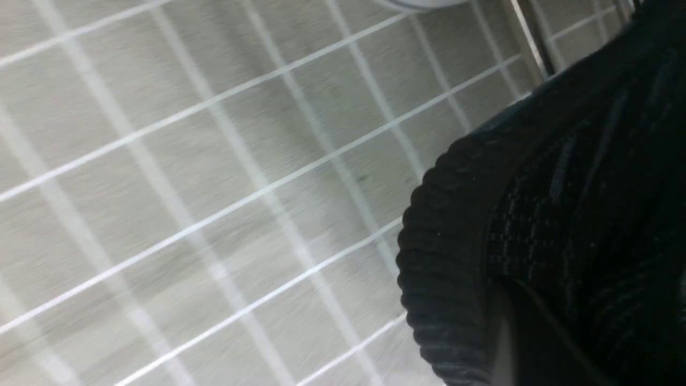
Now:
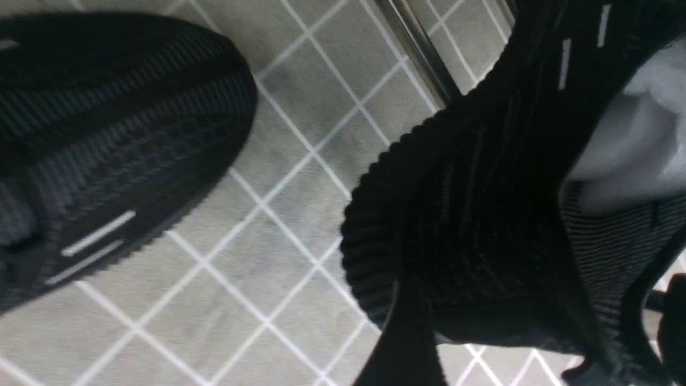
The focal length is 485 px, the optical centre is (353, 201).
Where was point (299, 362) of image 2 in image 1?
out of view
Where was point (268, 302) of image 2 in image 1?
out of view
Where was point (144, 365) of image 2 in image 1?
out of view
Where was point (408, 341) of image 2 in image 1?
on the gripper
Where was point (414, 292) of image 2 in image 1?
on the gripper
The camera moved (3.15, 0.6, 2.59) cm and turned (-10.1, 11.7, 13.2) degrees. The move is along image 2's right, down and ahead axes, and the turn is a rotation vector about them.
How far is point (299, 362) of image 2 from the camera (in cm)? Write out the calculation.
In image 1: out of view, so can't triangulate
Depth by eye ≈ 26.7 cm
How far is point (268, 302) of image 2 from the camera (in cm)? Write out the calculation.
In image 1: out of view, so can't triangulate
Depth by eye ≈ 25.6 cm
